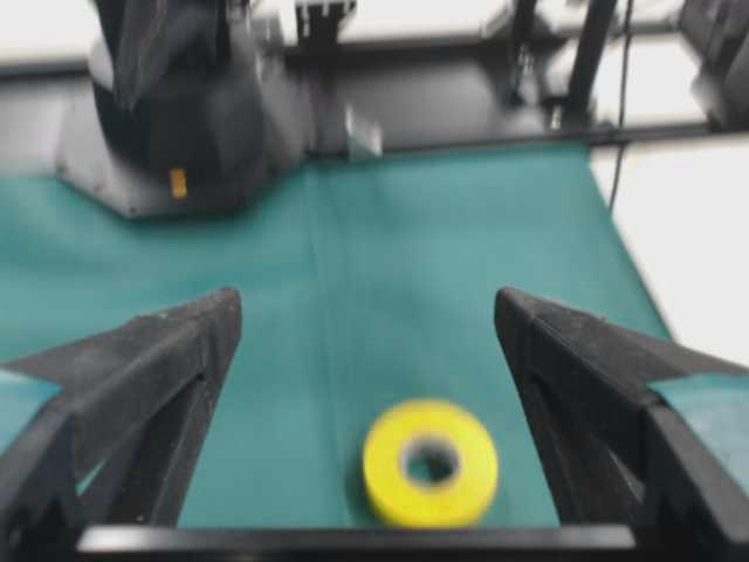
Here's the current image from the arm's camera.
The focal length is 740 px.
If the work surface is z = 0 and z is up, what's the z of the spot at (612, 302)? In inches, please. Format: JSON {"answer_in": 0.0}
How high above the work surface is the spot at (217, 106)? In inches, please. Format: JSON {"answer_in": 2.9}
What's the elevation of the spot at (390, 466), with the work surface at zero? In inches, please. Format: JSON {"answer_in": 0.6}
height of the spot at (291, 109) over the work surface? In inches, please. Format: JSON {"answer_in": 0.7}
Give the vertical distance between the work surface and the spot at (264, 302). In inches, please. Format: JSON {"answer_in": 0.0}
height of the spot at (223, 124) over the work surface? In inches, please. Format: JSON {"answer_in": 2.3}
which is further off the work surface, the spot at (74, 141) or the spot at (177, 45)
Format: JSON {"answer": "spot at (177, 45)"}
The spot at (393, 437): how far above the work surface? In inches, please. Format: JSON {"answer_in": 0.6}
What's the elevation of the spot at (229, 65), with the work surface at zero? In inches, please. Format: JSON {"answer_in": 3.6}
